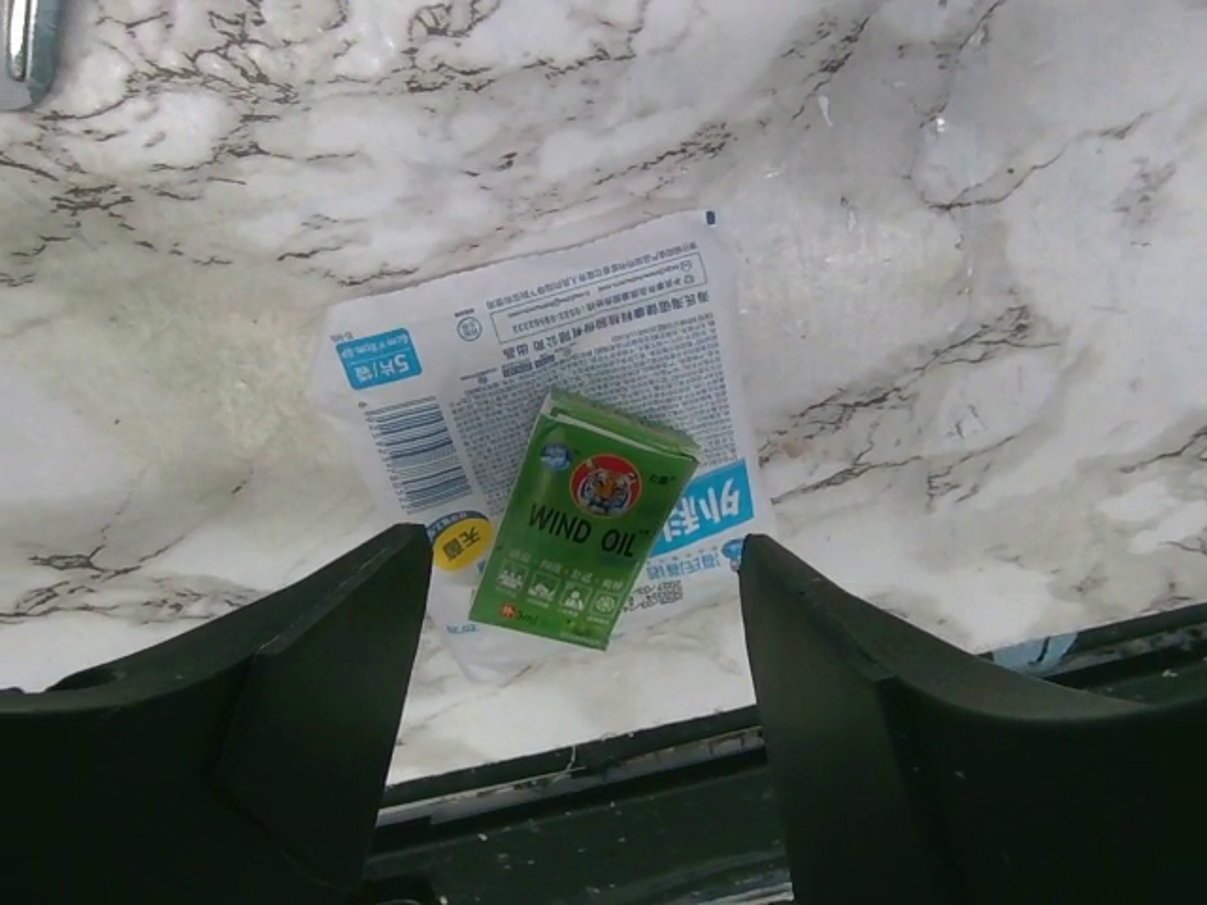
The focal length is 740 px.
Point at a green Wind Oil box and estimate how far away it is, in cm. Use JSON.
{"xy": [581, 519], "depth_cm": 16.2}
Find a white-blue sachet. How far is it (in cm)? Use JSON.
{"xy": [549, 361], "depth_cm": 16.2}
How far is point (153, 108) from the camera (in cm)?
14.5
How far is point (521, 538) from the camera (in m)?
0.164
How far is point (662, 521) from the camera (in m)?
0.165
